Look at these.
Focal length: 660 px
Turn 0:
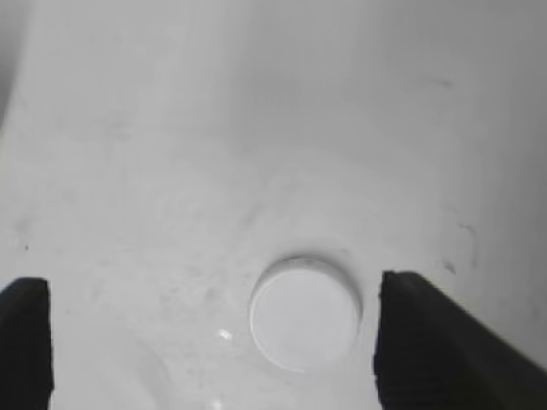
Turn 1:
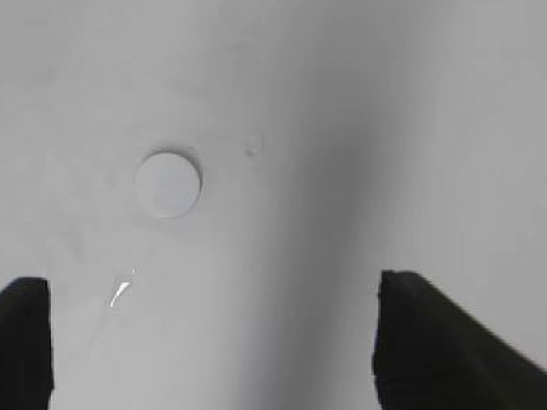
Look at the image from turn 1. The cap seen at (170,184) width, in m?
0.041 m.
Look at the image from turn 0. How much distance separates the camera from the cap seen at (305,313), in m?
0.235 m.
